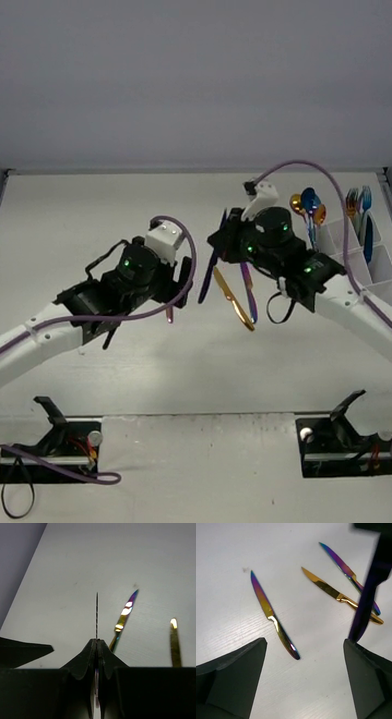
### Which side would I find the gold knife near (339, 595) on relative to my fingers, left or right?
right

### In gripper-forward terms, how far away is the gold knife near (339, 595) from the tips in mm? Leave out the unit.
187

### Determine if the end effector, advanced 300 mm along its pointing direction, would still be short of the rainbow knife near (272, 616). (Y/N)
N

### sideways move needed to align with the rainbow knife near (272, 616) in mm? Leave out the unit. Use signs: + is left.
75

